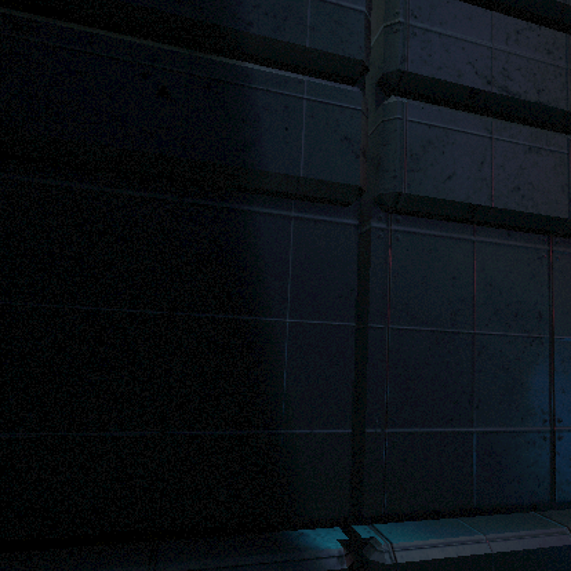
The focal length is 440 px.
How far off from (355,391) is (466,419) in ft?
2.91

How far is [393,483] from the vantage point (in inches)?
119

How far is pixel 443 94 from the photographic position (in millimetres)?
3391

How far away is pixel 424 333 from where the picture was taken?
3.24 metres

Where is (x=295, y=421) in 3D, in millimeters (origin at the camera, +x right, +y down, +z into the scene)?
(78, 926, 2947)

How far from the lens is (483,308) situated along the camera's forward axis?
338 cm

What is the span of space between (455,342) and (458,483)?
3.46 feet

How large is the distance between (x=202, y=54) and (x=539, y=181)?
8.74ft

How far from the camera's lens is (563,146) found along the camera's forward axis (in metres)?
3.50

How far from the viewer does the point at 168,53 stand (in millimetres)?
2903

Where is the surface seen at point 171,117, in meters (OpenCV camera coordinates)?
(-0.68, -1.02, 2.85)

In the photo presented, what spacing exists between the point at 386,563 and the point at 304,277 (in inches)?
77.5

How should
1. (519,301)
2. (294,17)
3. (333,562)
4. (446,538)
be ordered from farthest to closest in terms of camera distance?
1. (519,301)
2. (294,17)
3. (446,538)
4. (333,562)

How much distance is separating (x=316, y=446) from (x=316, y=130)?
7.05 ft

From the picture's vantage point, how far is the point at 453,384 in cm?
323

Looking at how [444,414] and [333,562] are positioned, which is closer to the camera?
[333,562]

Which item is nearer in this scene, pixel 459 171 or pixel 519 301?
pixel 459 171

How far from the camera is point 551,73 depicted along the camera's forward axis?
3.57m

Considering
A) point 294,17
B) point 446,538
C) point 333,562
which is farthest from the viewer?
point 294,17

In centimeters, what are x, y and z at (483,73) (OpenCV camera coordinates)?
(155, -164, 342)

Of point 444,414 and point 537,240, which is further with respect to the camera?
point 537,240

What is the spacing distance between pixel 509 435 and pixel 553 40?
3263 millimetres

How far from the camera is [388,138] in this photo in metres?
3.21
